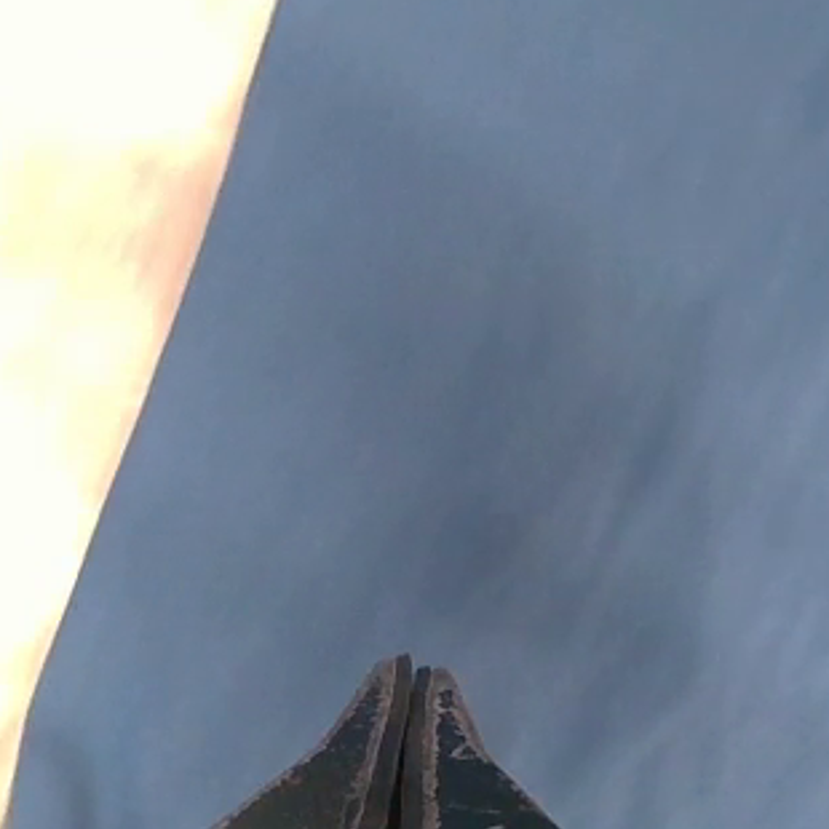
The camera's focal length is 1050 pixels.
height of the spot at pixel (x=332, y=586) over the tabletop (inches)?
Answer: Relative to the tabletop, the height of the spot at pixel (x=332, y=586) is 0.0 inches.
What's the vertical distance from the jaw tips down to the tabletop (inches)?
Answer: The fingertips are 3.1 inches off the tabletop.
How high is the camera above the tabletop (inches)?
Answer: The lens's height over the tabletop is 8.3 inches.
